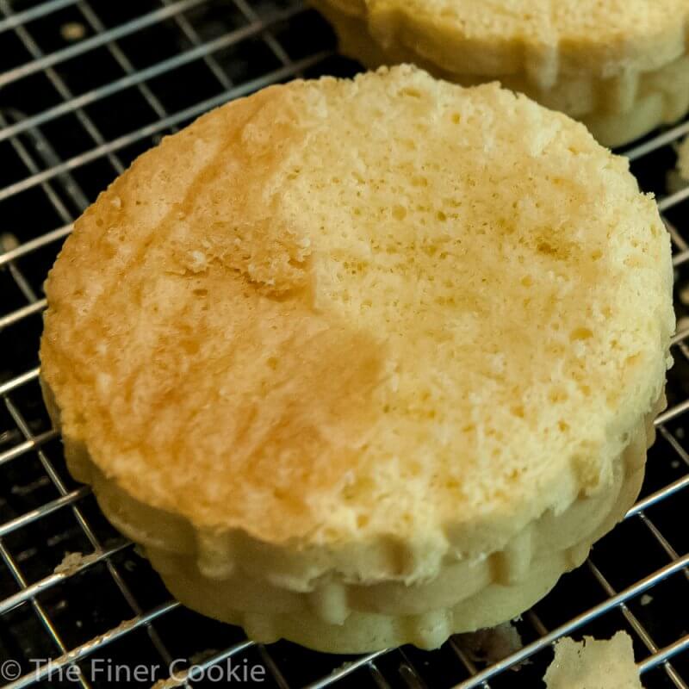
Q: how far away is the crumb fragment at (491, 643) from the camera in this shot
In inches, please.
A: 8.4 inches.
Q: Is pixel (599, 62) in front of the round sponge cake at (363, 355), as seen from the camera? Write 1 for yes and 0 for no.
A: 0
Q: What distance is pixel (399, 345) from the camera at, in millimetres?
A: 205 millimetres.
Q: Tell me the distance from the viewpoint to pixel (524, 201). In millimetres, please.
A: 217 millimetres.
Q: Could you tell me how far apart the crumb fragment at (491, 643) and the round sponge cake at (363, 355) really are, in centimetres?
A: 4.3 centimetres.
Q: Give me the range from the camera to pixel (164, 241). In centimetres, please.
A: 21.9 centimetres.
